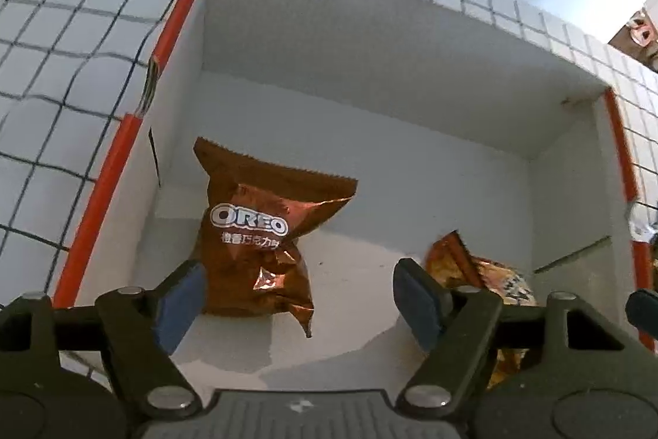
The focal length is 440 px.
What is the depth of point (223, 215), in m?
0.204
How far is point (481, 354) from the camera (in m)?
0.069
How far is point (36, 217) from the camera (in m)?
0.229
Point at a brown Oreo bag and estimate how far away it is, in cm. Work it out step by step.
Location: (263, 205)
Edge pixels: (235, 315), (276, 164)
Size in the image = √((276 − 235)² + (315 − 164)²) = 156 px
Physical size ≈ 7.9 cm
Depth = focal length × physical size / size in the image = 440 × 7.9 / 156 = 22.3 cm
